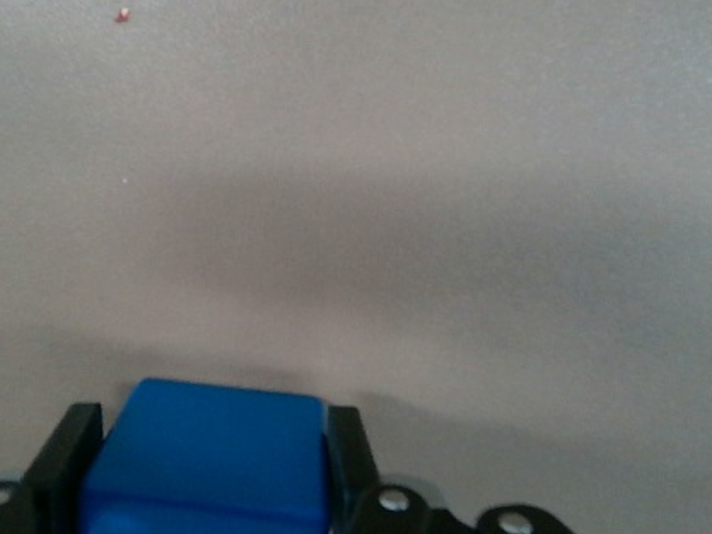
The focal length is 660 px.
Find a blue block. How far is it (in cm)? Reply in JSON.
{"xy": [202, 499], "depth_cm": 12.5}
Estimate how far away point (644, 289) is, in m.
0.160
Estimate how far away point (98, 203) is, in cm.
16.4
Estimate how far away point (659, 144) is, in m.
0.153
